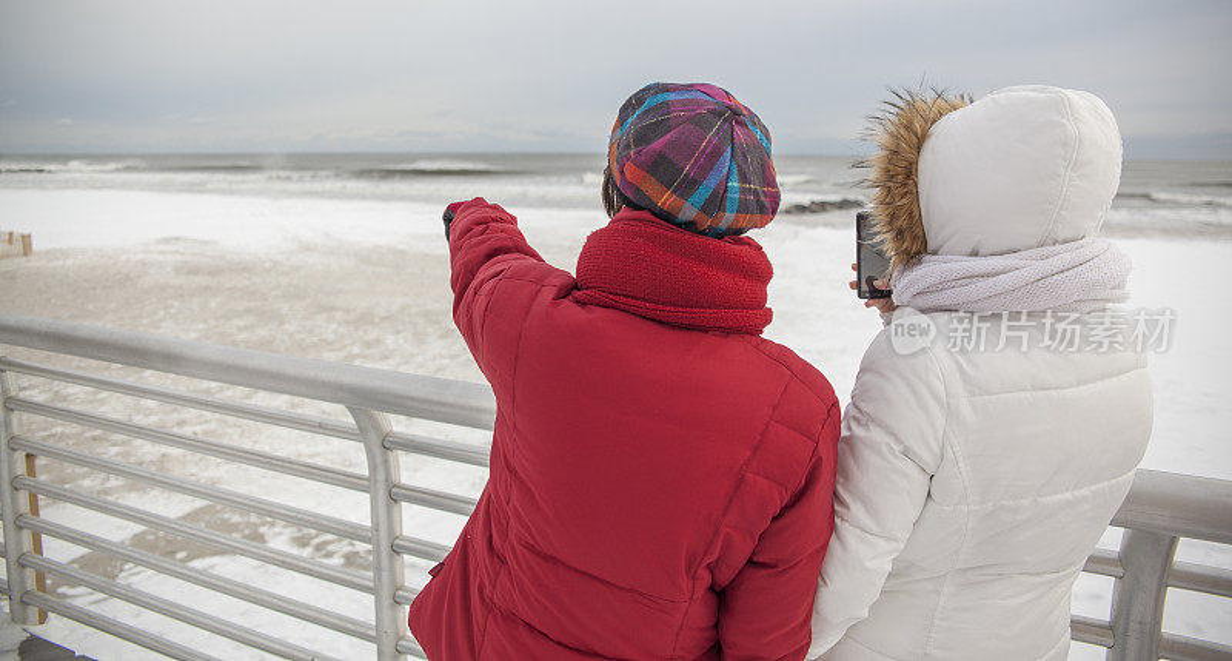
The red knit scarf at [675, 275] closer than the smartphone? Yes or no? -> Yes
I need to know if the plaid knit hat is closer than 62 cm to the camera. Yes or no? -> No
Where along the depth axis is the white scarf at [1017, 281], counting from the camera? -> Approximately 115.3 cm
Tell me which of the jacket sleeve at [880, 483] and the horizontal metal rail at [200, 492] sits nearer to the lens. -> The jacket sleeve
Say the depth of the surface at [1052, 332]. -> Approximately 119.5 cm
Tell me how far into the scene the surface at [698, 372] sits, measured from the camera. -> Approximately 102.5 cm
Is the separation between the surface at [932, 550] and the camera under 100 cm? Yes or no? -> No
Camera-to-surface at [5, 464] range? -> Approximately 231.5 cm
